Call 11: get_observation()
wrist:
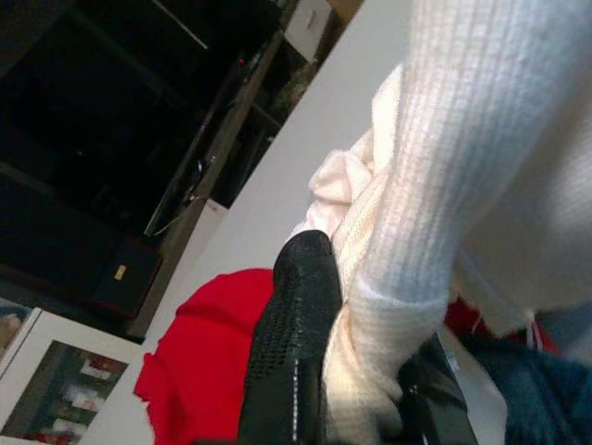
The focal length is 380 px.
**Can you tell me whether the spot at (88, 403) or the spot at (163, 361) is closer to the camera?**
The spot at (163, 361), I think.

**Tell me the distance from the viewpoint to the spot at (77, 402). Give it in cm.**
The camera is 105.4 cm from the spot at (77, 402).

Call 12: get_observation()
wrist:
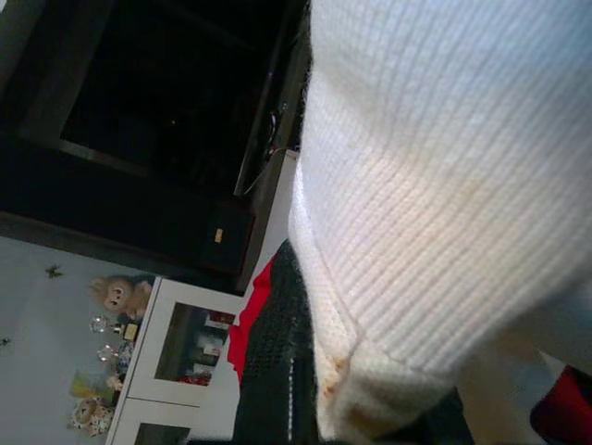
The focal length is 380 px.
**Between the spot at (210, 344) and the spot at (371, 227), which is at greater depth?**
the spot at (210, 344)

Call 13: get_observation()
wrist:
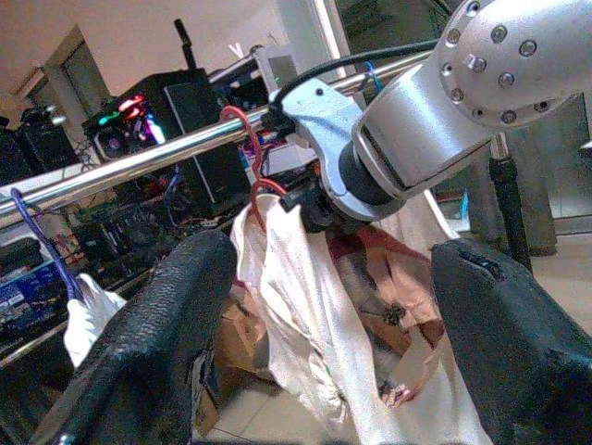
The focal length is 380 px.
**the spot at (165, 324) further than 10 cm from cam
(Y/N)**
N

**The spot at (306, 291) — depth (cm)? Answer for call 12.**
6.3 cm.

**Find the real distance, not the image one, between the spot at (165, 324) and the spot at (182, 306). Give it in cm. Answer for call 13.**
Best guess: 0.5 cm.

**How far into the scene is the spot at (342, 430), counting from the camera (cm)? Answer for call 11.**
The depth is 5.5 cm.

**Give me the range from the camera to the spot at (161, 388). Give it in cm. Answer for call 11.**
About 48.8 cm.

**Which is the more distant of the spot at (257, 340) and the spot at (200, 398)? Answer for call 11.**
It would be the spot at (200, 398).

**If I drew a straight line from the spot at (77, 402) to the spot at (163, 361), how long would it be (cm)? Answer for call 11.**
Just about 75.7 cm.

